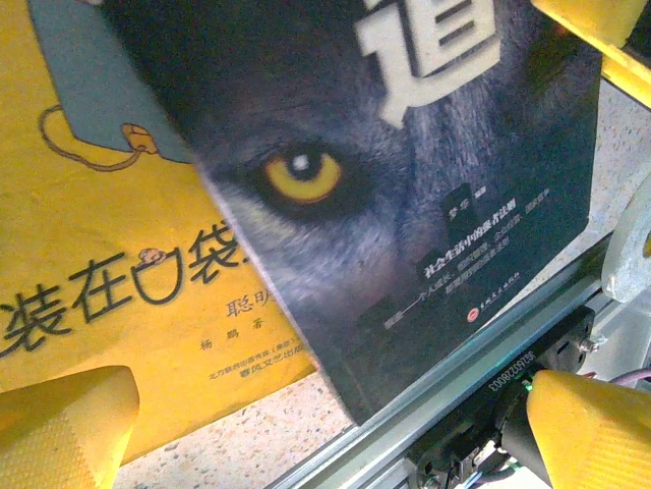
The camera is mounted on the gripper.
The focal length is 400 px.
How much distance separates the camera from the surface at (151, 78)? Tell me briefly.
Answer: Estimated at 7.6 cm.
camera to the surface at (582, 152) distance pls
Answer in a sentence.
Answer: That's 16.0 cm.
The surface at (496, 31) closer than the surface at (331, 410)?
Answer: yep
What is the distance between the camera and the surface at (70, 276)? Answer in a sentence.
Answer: The camera is 9.3 cm from the surface at (70, 276).
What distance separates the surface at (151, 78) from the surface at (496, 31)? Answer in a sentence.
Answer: I get 9.8 cm.
